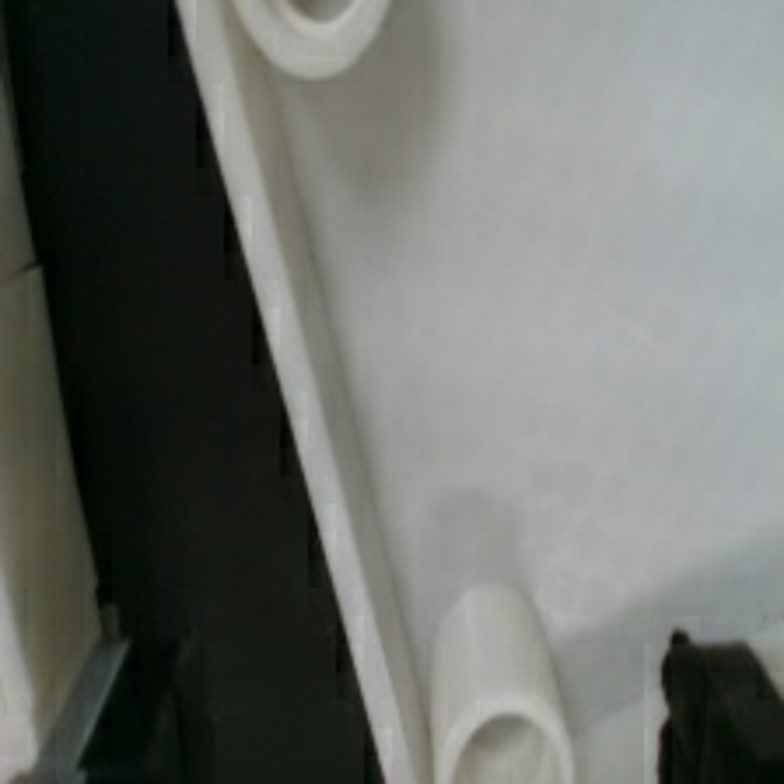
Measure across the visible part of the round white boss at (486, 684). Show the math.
Actual size ~ 2.9 cm
Edge pixels: (432, 684), (554, 684)
Size in pixels = 554 - 432 = 122 px
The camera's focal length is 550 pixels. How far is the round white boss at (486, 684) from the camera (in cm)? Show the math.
Distance = focal length * actual size / size in pixels = 550 * 2.9 / 122 = 13.1 cm
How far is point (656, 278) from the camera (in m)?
0.134
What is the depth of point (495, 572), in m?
0.146
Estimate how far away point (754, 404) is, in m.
0.140
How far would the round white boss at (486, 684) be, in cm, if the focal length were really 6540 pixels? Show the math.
Distance = focal length * actual size / size in pixels = 6540 * 2.9 / 122 = 155.5 cm
